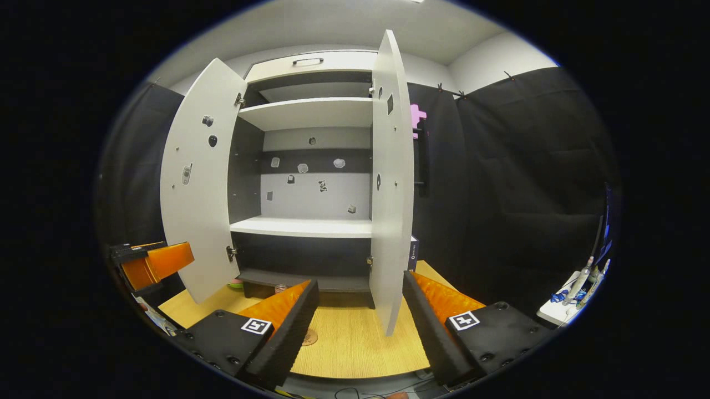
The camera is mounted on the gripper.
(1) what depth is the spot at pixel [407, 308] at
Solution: In camera coordinates, the spot at pixel [407, 308] has a depth of 54.4 centimetres.
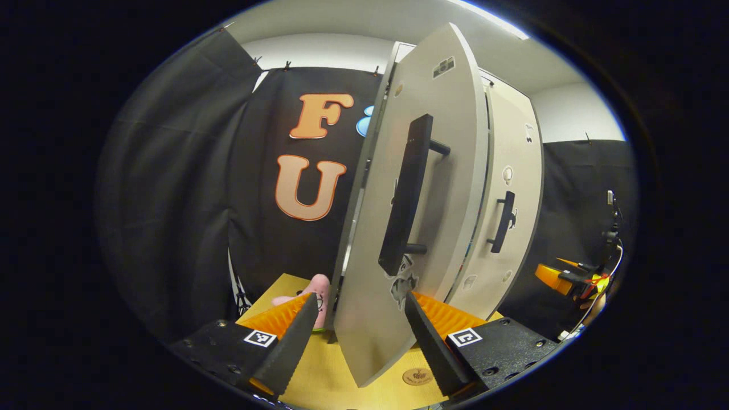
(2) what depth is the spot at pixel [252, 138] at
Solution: In camera coordinates, the spot at pixel [252, 138] has a depth of 69.8 centimetres.
